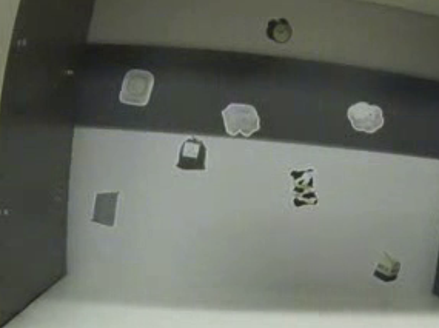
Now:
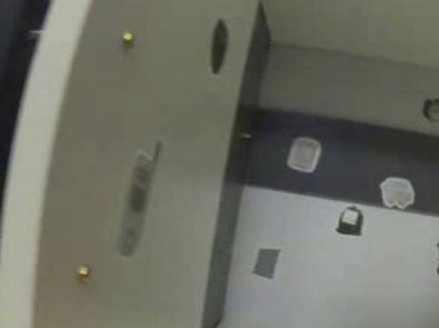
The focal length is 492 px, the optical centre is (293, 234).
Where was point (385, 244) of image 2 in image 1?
[233, 177]
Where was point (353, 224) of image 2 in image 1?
[195, 157]
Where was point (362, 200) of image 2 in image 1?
[203, 131]
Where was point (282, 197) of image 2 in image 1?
[117, 136]
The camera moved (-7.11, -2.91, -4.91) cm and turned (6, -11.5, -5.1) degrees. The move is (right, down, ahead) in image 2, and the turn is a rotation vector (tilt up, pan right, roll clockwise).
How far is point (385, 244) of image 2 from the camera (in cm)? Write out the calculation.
In image 1: (233, 177)
Lens distortion: too large to triangulate
Depth by eye ≈ 64.0 cm
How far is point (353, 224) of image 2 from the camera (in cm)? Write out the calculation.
In image 1: (195, 157)
Lens distortion: too large to triangulate
Depth by eye ≈ 64.0 cm
